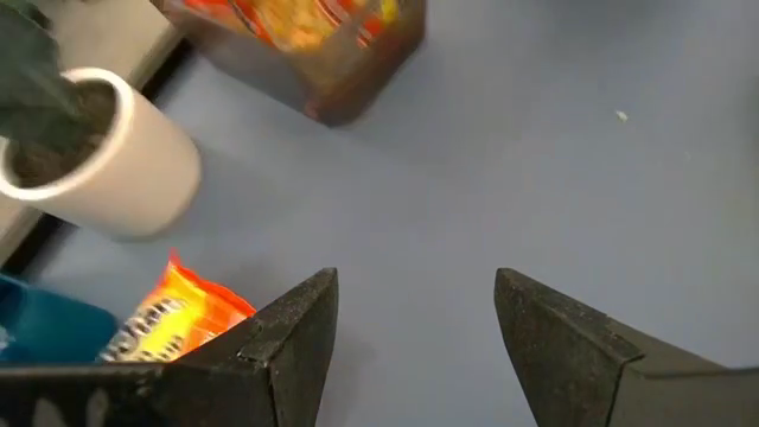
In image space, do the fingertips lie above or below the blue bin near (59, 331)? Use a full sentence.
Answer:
The fingertips appear above the blue bin near (59, 331) in the photo.
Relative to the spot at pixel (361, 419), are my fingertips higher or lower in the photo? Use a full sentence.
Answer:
In the photo, the fingertips appear higher than the spot at pixel (361, 419).
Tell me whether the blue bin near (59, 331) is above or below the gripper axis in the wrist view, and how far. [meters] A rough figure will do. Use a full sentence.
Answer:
Aligning the fingers with the blue bin, as seen in the wrist camera, takes a vertical move of 0.08 m down.
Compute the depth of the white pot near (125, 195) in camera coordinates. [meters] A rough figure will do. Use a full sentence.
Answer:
Along the camera's viewing axis, the white pot is 0.24 m out.
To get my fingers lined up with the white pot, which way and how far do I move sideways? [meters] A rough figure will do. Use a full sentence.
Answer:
Centering the tool tip on the white pot calls for a sideways translation of 0.18 m to the left.
